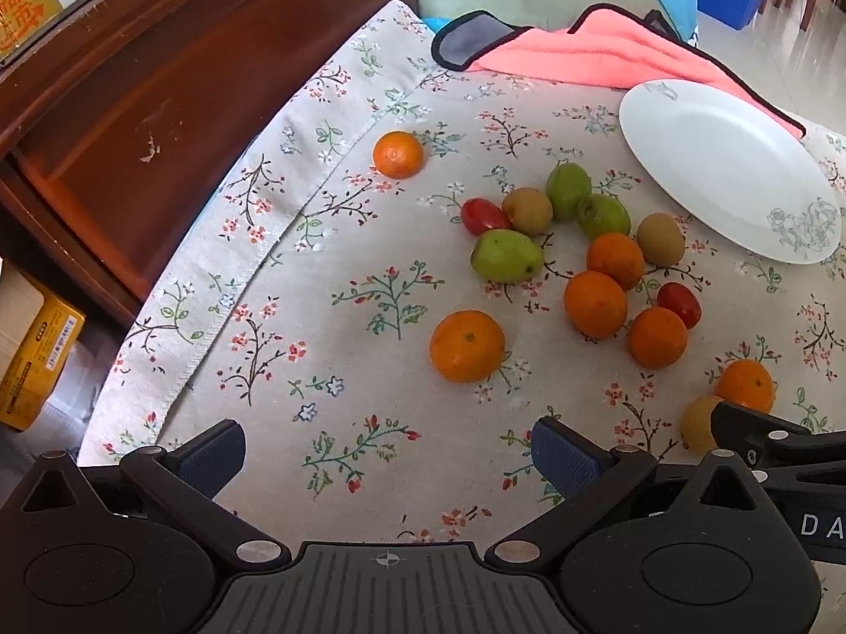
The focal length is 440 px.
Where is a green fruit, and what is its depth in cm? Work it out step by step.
Position in the image: (505, 256)
Opposite edges: (507, 230), (507, 283)
Size in the image = 283 - 230 = 53 px
Physical size: about 2.7 cm
Depth = focal length * physical size / size in the image = 440 * 2.7 / 53 = 22.4 cm
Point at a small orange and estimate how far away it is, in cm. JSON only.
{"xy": [613, 253], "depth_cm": 19.7}
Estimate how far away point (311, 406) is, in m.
0.21
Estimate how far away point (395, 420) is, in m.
0.20
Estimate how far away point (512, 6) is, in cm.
39.0
